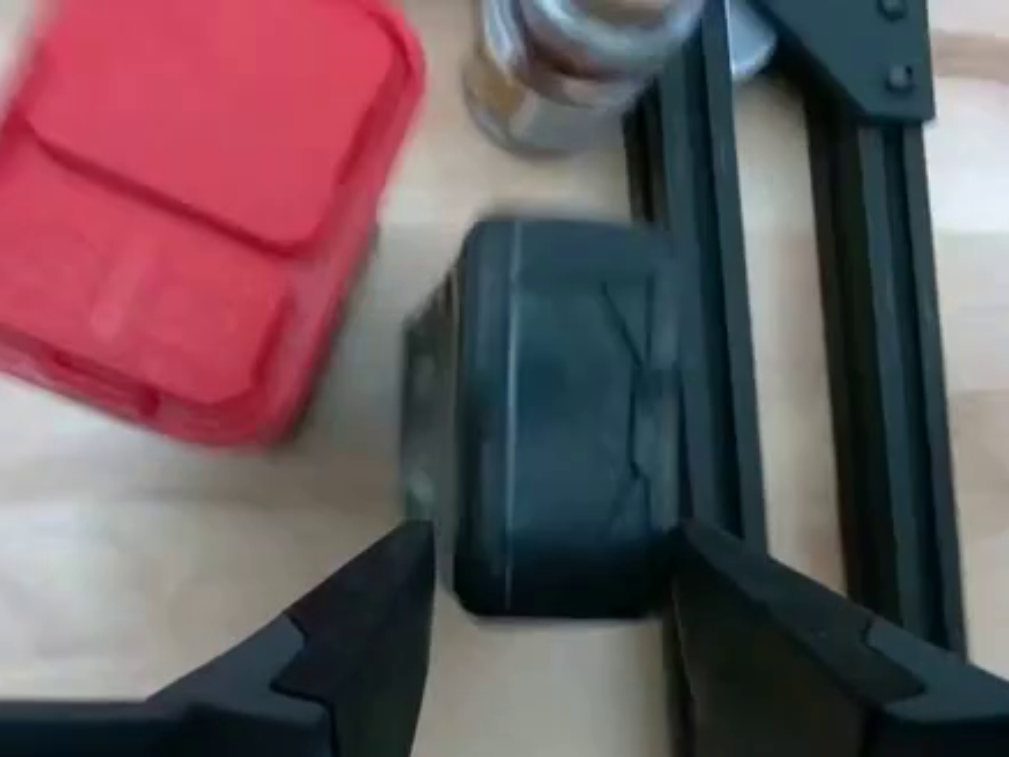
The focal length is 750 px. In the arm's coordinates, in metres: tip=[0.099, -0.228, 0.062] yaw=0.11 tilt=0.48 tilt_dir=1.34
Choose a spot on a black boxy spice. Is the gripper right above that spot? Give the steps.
Black boxy spice: pixel (559, 416)
Spot straight below the gripper: (552, 543)
Error right in the picture ≈ -0.002 m
Error up in the picture ≈ 0.017 m
Picture right, in the arm's axes = (cos(yaw), sin(yaw)) = (cos(0.11), sin(0.11)) = (0.994, 0.110)
Picture up, in the arm's axes = (-sin(yaw), cos(yaw)) = (-0.110, 0.994)
Move = error right × picture right + error up × picture up = -0.002 × (0.994, 0.110) + 0.017 × (-0.110, 0.994) = (-0.004, 0.017) m
Goal = tip + move = (0.099, -0.228) + (-0.004, 0.017) = (0.095, -0.211) m
Length of the move = √((-0.004)² + 0.017²) = 0.017 m
Lined up (within 0.02 m)? 0.017 < 0.02, so yes
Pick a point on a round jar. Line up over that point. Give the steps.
Round jar: pixel (583, 72)
Spot straight below the gripper: (552, 543)
Error right in the picture ≈ 0.015 m
Error up in the picture ≈ 0.091 m
Picture right, in the arm's axes = (cos(yaw), sin(yaw)) = (cos(0.11), sin(0.11)) = (0.994, 0.110)
Picture up, in the arm's axes = (-sin(yaw), cos(yaw)) = (-0.110, 0.994)
Move = error right × picture right + error up × picture up = 0.015 × (0.994, 0.110) + 0.091 × (-0.110, 0.994) = (0.005, 0.092) m
Goal = tip + move = (0.099, -0.228) + (0.005, 0.092) = (0.104, -0.136) m
Length of the move = √(0.005² + 0.092²) = 0.092 m
Lined up already (within 0.02 m)? 0.092 ≥ 0.02, so no
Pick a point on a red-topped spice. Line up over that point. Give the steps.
Red-topped spice: pixel (167, 220)
Spot straight below the gripper: (552, 543)
Error right in the picture ≈ -0.053 m
Error up in the picture ≈ 0.041 m
Picture right, in the arm's axes = (cos(yaw), sin(yaw)) = (cos(0.11), sin(0.11)) = (0.994, 0.110)
Picture up, in the arm's axes = (-sin(yaw), cos(yaw)) = (-0.110, 0.994)
Move = error right × picture right + error up × picture up = -0.053 × (0.994, 0.110) + 0.041 × (-0.110, 0.994) = (-0.057, 0.035) m
Goal = tip + move = (0.099, -0.228) + (-0.057, 0.035) = (0.042, -0.193) m
Length of the move = √((-0.057)² + 0.035²) = 0.067 m
Lined up already (within 0.02 m)? 0.067 ≥ 0.02, so no
